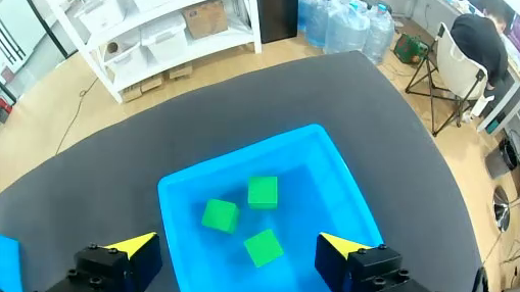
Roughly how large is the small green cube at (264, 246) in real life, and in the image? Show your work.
Physical size ≈ 2.9 cm
Opposite edges: (250, 255), (277, 240)
Size in pixels = √((277 - 250)² + (255 - 240)²) = 31 px
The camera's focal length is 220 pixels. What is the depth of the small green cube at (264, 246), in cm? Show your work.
Distance = focal length · physical size / size in pixels = 220 · 2.9 / 31 = 20.6 cm
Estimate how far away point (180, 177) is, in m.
0.190
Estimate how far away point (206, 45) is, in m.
1.318
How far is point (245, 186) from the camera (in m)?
0.251
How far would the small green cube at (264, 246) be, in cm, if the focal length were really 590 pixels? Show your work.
Distance = focal length · physical size / size in pixels = 590 · 2.9 / 31 = 55.2 cm
